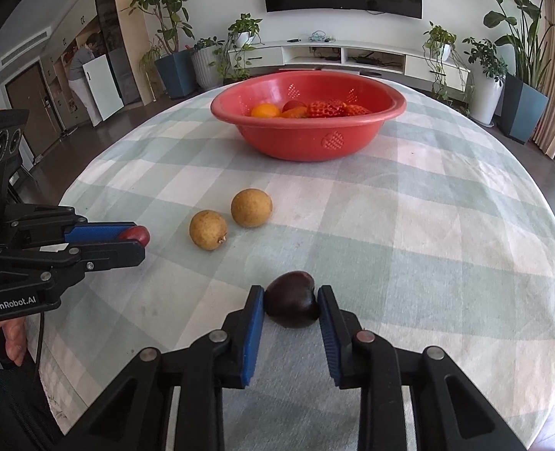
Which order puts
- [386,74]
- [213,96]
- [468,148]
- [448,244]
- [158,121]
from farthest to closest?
1. [386,74]
2. [213,96]
3. [158,121]
4. [468,148]
5. [448,244]

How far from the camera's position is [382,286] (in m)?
0.13

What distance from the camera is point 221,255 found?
0.517 ft

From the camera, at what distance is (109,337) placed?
0.395 feet

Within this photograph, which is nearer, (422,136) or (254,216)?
(254,216)

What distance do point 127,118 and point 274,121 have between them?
119.12 inches

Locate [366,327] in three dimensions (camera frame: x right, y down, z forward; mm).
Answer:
(48, 55, 112)

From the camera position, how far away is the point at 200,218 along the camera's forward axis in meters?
0.15

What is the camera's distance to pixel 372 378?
5.6 cm

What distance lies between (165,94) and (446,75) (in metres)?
3.03

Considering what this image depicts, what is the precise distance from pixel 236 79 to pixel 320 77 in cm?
200.8

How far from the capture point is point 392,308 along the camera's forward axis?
0.384 feet

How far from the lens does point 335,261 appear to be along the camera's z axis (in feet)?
0.47

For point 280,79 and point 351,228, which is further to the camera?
point 280,79

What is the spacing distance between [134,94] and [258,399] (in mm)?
3593

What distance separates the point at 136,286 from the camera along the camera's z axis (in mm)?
148

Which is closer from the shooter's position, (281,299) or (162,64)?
(281,299)

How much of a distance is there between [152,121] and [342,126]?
15.56 inches

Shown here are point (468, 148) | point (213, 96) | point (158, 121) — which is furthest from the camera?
point (213, 96)

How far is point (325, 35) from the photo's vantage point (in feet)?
5.17

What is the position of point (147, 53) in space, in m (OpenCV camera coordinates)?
(-1.550, -2.028, 1.904)

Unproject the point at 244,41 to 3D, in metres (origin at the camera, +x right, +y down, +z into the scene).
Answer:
(-0.321, -1.645, 1.626)

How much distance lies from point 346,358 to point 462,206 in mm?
170
